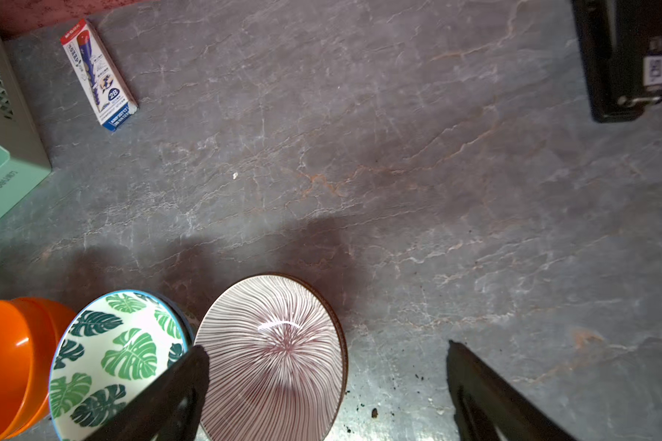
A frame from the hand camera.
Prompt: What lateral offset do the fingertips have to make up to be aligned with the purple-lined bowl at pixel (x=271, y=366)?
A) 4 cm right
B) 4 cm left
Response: B

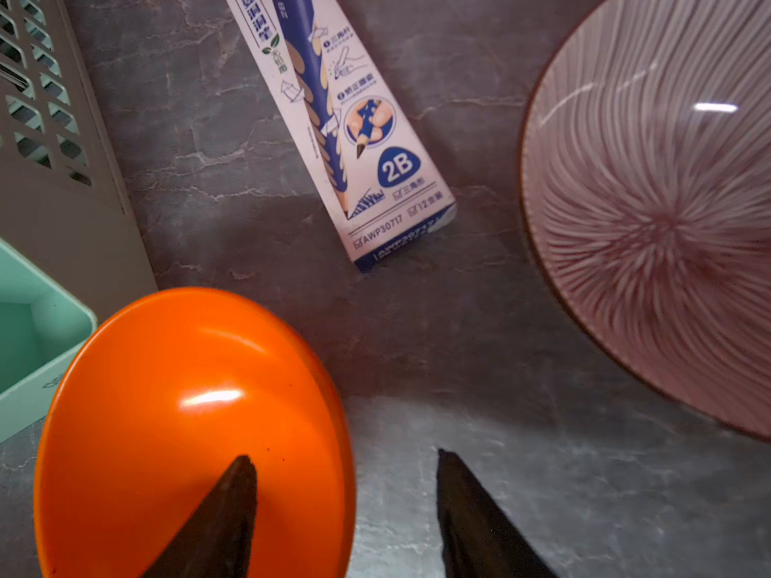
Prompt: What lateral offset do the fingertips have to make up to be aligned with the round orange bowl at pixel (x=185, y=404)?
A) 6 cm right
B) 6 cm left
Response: B

